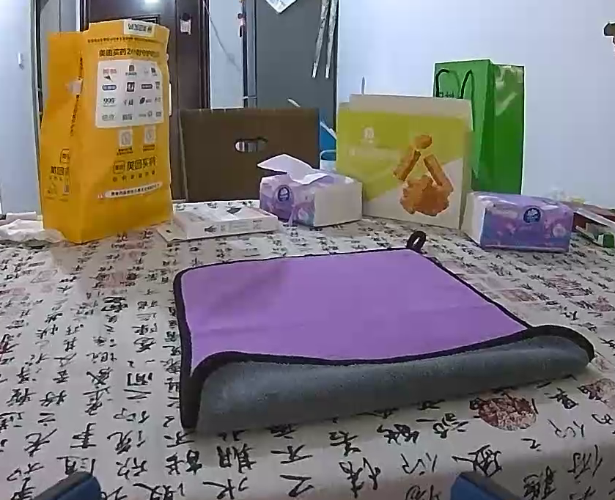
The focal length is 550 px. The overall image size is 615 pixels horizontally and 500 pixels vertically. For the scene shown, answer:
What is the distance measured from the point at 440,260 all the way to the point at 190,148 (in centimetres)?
103.7

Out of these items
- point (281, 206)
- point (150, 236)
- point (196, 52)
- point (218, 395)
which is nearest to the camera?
point (218, 395)

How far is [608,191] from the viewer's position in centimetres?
108.3

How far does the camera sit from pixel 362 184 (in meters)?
0.882

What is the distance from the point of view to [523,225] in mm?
703

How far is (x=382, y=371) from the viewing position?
13.40 inches

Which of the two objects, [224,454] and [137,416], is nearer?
[224,454]

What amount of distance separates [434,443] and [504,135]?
0.694 m

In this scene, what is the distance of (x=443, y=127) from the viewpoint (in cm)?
79.9

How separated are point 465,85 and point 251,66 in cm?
274.8

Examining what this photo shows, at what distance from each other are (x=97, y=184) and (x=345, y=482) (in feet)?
1.930

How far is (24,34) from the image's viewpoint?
10.302 ft

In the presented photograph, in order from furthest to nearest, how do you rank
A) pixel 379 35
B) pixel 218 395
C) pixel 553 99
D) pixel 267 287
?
pixel 379 35, pixel 553 99, pixel 267 287, pixel 218 395

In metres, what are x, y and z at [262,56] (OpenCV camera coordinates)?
(-0.269, -1.243, 3.351)

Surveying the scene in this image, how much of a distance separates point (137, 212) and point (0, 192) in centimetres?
250.8

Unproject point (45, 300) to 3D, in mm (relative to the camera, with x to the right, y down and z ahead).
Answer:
(-266, 44, 511)

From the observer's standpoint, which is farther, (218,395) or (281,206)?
(281,206)

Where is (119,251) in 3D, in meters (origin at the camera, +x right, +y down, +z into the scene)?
(-0.243, -0.002, 0.684)

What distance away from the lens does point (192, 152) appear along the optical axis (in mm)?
1522

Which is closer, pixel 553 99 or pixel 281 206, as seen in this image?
pixel 281 206

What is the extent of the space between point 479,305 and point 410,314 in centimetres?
7.6

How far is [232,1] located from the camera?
4.785 meters

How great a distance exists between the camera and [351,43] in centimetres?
308.3
